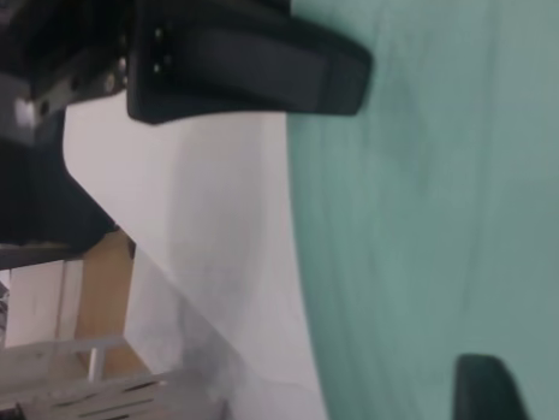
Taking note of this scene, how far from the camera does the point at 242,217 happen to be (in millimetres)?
504

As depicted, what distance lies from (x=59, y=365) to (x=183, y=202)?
1231 mm

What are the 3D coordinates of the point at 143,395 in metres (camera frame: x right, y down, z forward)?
(-0.252, 0.345, 1.370)

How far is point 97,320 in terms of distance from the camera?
187.1 cm

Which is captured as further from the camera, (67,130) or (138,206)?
(67,130)

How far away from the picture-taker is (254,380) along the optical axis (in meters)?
1.194

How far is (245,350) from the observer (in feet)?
1.670

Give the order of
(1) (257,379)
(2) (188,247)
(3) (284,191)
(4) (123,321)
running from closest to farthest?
1. (3) (284,191)
2. (2) (188,247)
3. (1) (257,379)
4. (4) (123,321)

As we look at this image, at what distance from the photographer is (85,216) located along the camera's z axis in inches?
58.29

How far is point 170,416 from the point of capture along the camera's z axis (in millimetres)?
1337

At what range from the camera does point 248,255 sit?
501 millimetres

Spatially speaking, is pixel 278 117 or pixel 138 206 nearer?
pixel 278 117

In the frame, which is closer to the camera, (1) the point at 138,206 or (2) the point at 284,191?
(2) the point at 284,191

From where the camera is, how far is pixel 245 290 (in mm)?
505

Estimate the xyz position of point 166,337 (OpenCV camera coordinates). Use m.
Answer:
(-0.223, 0.252, 1.454)

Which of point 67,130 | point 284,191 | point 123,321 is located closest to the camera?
point 284,191

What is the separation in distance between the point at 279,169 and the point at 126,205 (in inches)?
9.23

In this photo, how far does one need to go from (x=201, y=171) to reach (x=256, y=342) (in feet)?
0.446

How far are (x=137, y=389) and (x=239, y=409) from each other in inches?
9.49

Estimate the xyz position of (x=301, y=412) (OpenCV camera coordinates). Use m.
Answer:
(0.032, 0.303, 1.091)

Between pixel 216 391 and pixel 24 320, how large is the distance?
0.786 m

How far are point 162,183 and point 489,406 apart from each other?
51.6 centimetres

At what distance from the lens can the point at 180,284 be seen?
58.2 cm
